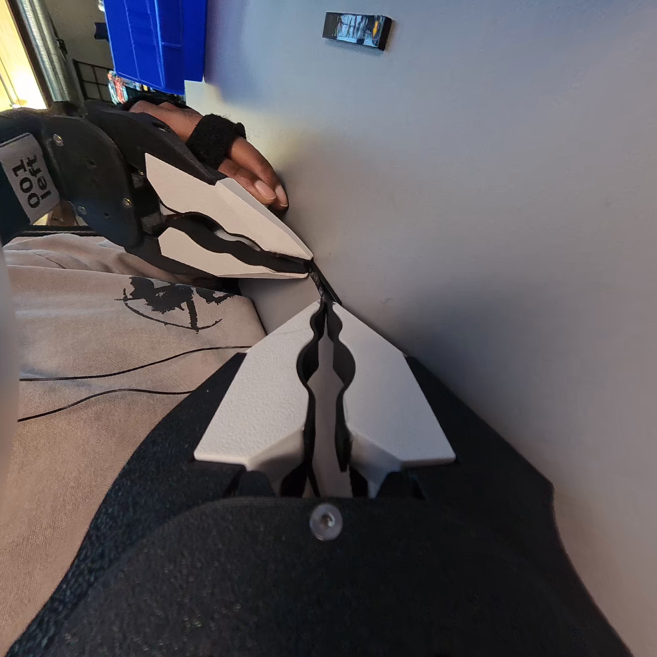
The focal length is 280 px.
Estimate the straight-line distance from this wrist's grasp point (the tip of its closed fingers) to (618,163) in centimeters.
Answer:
11.5

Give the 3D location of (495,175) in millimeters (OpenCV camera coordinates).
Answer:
(44, -41, 73)

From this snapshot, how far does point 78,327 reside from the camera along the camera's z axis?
24.5 cm

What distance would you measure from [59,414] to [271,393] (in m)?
0.208

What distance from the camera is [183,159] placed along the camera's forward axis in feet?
0.473

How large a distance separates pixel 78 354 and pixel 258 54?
0.894ft

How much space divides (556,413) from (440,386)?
0.028m

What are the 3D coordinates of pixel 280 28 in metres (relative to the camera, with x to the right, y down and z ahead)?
(-0.029, -0.180, 0.166)

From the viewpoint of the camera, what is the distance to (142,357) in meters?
0.242

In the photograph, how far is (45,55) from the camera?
14.602 feet

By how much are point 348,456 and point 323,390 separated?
115 mm

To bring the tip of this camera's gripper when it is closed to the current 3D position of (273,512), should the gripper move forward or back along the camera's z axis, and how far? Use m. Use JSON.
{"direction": "back", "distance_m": 0.102}

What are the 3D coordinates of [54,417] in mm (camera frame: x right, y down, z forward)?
(-189, 61, 190)

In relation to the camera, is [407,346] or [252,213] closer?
[407,346]

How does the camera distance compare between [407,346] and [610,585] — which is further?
[407,346]

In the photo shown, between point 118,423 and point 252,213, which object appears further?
point 118,423

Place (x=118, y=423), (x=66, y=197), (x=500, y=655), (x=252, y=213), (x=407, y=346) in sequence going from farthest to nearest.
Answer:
(x=118, y=423)
(x=66, y=197)
(x=252, y=213)
(x=407, y=346)
(x=500, y=655)

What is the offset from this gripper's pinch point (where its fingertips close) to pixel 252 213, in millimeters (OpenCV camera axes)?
(-43, -50, 3)

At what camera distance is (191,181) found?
0.492 ft

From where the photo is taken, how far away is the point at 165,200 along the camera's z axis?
0.533 ft

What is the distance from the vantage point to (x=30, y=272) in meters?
0.276

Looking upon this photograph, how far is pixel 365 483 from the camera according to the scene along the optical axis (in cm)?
15.6

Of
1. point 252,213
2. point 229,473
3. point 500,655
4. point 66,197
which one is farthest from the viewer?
point 66,197

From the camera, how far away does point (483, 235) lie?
0.257 ft

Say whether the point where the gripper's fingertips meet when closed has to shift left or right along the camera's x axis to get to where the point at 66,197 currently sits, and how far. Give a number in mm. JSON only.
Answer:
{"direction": "left", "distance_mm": 166}

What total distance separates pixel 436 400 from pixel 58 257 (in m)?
0.423

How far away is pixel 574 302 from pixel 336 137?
0.405ft
